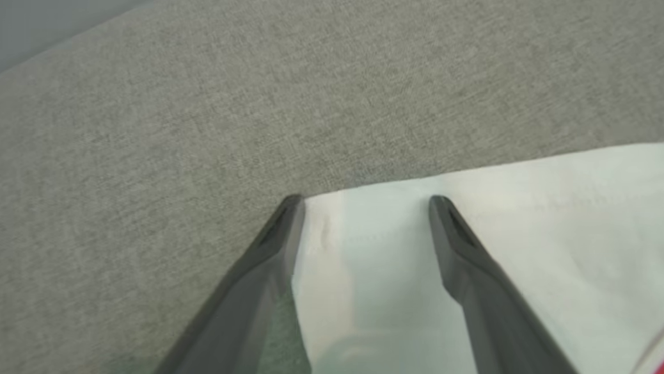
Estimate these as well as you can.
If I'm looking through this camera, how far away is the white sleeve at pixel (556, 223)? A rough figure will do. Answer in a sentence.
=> It's about 9cm away.
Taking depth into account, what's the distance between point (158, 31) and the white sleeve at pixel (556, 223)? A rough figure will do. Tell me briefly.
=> About 17cm.
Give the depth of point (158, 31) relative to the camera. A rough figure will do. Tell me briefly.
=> Somewhere near 14cm.
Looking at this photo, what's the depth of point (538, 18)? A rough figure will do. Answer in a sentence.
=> Point (538, 18) sits about 11cm away.
